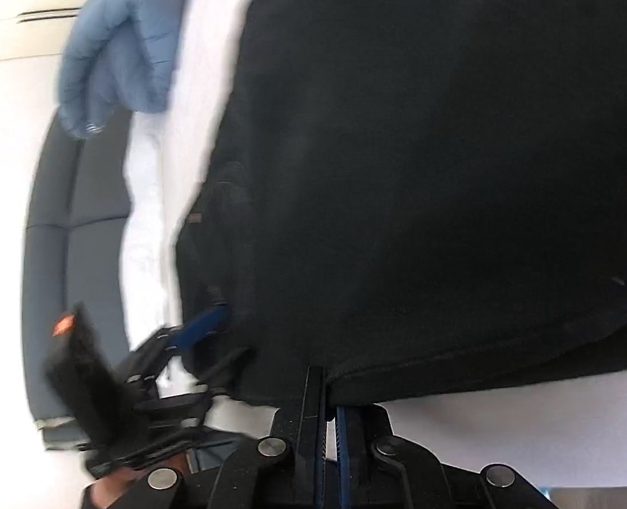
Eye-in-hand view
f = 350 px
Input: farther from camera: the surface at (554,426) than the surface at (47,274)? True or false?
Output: False
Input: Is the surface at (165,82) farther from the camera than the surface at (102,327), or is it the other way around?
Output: surface at (102,327)
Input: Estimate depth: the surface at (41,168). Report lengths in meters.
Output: 1.57
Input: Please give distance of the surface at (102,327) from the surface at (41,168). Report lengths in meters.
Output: 1.06
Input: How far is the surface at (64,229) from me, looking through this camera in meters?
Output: 1.52
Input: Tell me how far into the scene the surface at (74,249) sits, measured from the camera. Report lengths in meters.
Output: 1.51
